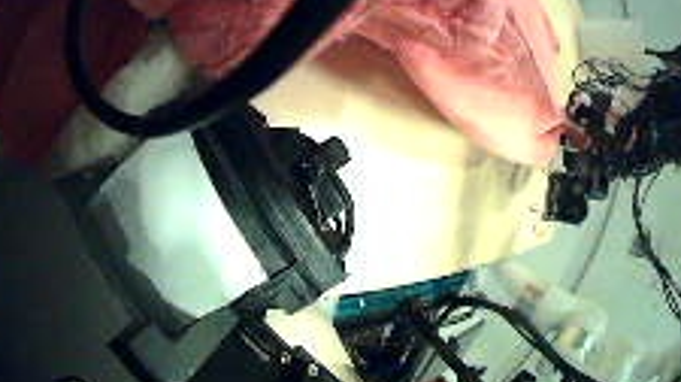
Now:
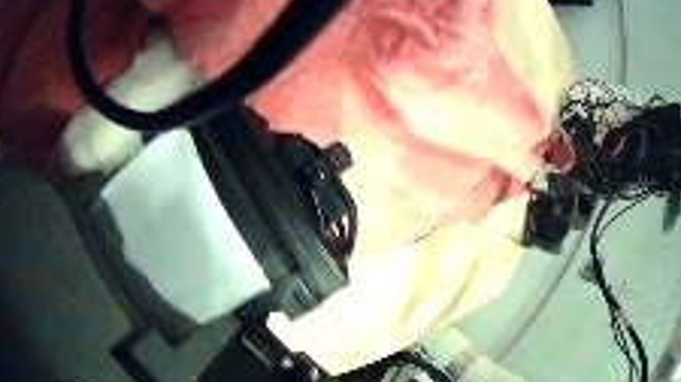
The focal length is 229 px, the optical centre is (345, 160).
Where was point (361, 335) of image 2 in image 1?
[439, 198]
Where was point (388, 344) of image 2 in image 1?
[459, 245]
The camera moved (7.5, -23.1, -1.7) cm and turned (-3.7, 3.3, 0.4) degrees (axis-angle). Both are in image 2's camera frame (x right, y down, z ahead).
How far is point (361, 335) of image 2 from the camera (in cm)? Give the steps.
Same point in image 1: (439, 198)
Lens distortion: too large to triangulate
Depth: about 28.9 cm
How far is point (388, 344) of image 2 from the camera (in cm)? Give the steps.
Same point in image 1: (459, 245)
Lens distortion: too large to triangulate
Depth: about 34.5 cm
